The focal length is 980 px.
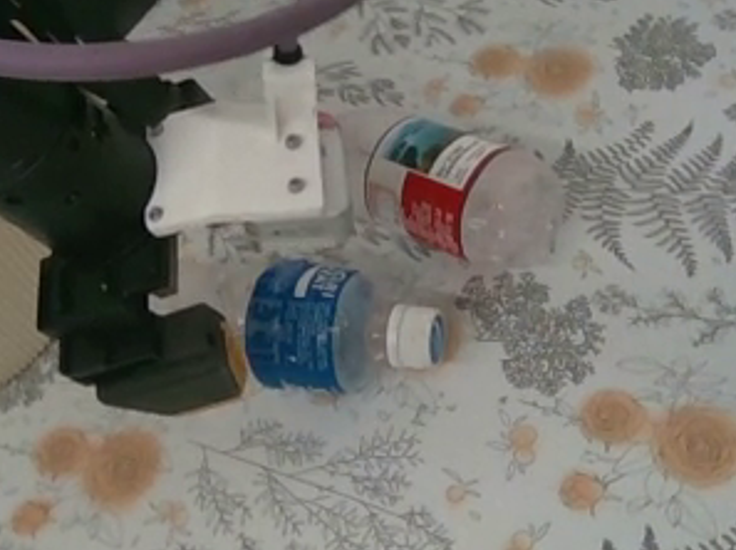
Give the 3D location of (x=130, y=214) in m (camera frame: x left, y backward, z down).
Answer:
(0.088, -0.361, -0.022)

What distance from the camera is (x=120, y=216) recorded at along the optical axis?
36.0 cm

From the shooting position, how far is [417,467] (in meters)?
0.471

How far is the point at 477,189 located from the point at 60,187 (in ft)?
0.680

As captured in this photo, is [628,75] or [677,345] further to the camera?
[628,75]

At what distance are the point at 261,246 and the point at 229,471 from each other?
142 millimetres

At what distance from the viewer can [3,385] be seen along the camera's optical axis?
1.868 feet

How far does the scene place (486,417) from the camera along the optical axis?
1.563 ft

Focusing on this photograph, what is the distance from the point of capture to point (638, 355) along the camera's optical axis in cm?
47.3

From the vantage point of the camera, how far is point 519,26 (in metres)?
0.623

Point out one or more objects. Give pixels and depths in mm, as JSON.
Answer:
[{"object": "red-labelled bottle", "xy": [454, 194], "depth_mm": 474}]

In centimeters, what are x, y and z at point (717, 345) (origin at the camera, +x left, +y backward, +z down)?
(-16.7, -46.6, 3.4)

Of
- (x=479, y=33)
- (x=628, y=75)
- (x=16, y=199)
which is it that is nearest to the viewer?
(x=16, y=199)

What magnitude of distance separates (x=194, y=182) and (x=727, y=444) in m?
0.263

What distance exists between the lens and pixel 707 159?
52.8 centimetres

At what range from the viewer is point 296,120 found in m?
0.359

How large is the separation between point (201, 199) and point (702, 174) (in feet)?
0.957

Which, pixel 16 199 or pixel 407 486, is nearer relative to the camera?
pixel 16 199
